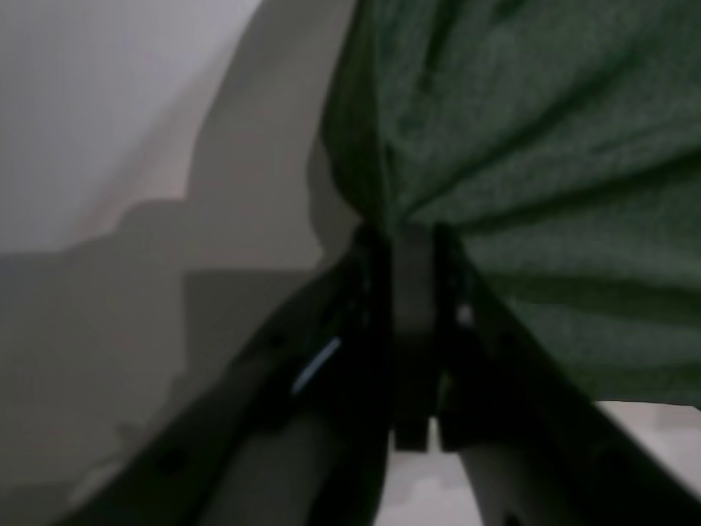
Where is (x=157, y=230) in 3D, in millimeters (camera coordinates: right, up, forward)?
(-51, 8, 149)

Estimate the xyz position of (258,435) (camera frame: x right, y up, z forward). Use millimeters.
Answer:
(-12, -22, 68)

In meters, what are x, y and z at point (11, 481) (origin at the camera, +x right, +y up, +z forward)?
(-0.096, -0.062, 0.157)

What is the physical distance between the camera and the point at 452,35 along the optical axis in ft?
0.47

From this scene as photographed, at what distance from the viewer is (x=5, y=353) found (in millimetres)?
148

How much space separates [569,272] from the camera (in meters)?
0.17

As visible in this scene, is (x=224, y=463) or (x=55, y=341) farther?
(x=55, y=341)

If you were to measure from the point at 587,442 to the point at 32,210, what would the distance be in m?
0.14

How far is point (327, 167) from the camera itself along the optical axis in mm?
152

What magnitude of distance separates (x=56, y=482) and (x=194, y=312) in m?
0.07

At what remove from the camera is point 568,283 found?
6.64 inches

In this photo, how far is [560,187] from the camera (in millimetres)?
158

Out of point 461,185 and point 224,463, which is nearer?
point 224,463

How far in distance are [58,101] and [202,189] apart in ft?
0.12

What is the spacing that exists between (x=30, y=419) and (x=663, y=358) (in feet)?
0.68

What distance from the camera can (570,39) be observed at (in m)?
0.15

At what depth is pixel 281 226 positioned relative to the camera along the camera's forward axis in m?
0.15

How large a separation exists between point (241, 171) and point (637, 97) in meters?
0.12

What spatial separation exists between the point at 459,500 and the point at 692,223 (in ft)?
0.45

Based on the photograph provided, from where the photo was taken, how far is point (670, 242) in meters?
0.18
